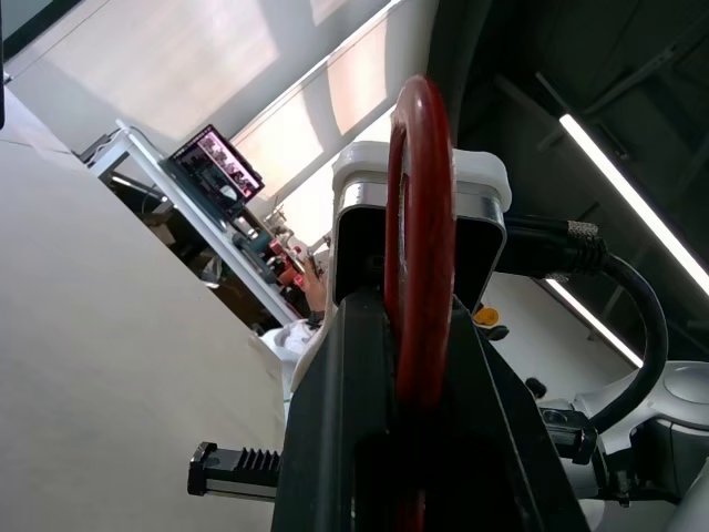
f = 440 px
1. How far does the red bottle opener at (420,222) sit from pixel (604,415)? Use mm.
138 mm
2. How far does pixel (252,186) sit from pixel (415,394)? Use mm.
1553 mm
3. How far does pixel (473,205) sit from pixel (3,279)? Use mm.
272 mm
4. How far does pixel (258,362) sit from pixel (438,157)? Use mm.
510 mm
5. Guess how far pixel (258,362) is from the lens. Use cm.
53.6 cm
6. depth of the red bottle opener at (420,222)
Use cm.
6.0 cm
